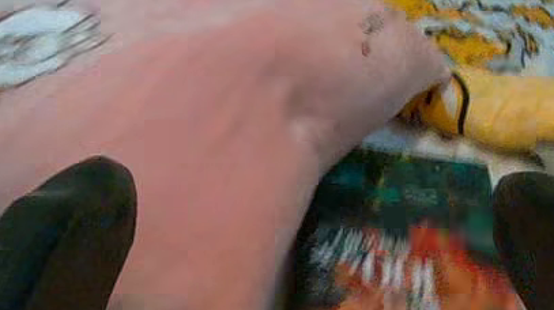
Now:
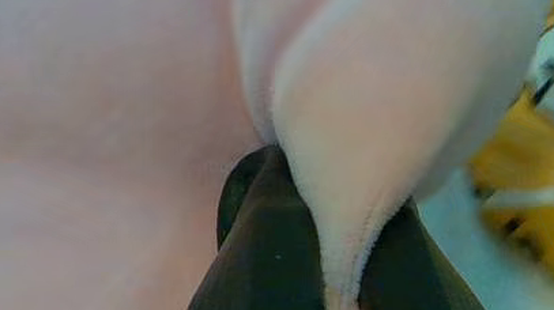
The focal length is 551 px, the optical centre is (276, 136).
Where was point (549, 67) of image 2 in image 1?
hidden
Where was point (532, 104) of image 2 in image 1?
hidden
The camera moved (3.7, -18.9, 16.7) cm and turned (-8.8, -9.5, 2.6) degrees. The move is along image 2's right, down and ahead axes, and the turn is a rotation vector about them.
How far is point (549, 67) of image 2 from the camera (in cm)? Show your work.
Match in image 1: hidden, so can't triangulate
Estimated depth ~ 43.3 cm
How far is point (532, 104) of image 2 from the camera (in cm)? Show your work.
Match in image 1: hidden, so can't triangulate
Estimated depth ~ 39.9 cm
